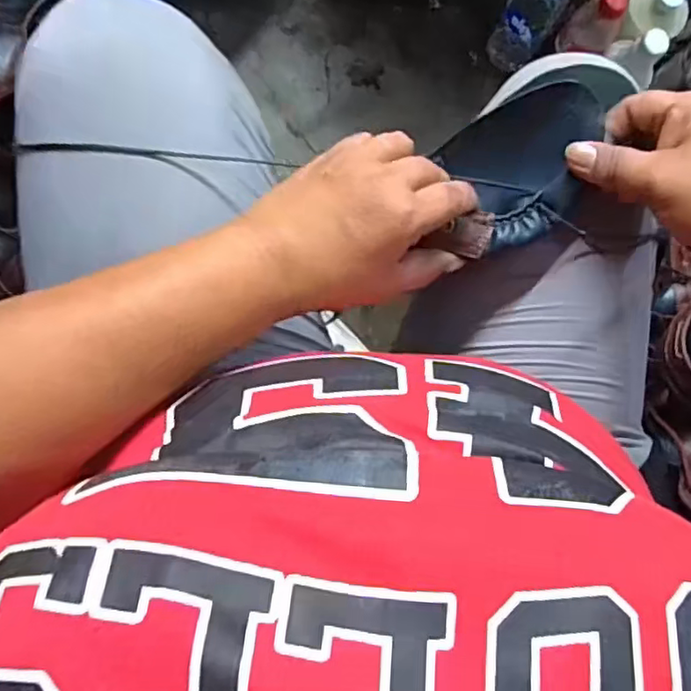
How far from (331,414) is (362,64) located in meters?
0.680

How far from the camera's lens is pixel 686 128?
0.290 metres

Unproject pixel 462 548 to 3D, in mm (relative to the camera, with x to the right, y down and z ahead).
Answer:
(36, 60, 176)

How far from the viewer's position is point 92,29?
356 mm

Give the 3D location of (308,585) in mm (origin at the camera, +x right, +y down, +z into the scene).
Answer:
(-9, 65, 169)

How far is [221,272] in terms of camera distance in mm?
301

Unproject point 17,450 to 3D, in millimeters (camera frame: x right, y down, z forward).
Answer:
(-124, 41, 258)

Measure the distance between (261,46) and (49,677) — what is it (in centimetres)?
80.5

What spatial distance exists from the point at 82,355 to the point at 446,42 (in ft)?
2.370

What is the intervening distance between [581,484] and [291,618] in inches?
4.16

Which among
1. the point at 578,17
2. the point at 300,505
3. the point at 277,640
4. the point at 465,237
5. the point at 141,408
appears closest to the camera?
the point at 277,640

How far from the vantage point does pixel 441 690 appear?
15.3cm

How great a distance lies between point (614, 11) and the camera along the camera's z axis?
0.600m

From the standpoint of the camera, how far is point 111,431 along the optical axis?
282 millimetres

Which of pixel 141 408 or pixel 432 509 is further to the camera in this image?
pixel 141 408

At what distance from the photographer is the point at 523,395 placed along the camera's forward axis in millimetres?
287

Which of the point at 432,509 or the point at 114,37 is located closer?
the point at 432,509

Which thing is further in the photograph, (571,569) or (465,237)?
(465,237)

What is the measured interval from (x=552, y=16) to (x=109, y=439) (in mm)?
686

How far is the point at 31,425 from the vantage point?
258 mm

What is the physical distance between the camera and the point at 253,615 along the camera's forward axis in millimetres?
161

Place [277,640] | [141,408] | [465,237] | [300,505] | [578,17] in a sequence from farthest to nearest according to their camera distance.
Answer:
[578,17], [465,237], [141,408], [300,505], [277,640]

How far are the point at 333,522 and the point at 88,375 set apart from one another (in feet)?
0.441
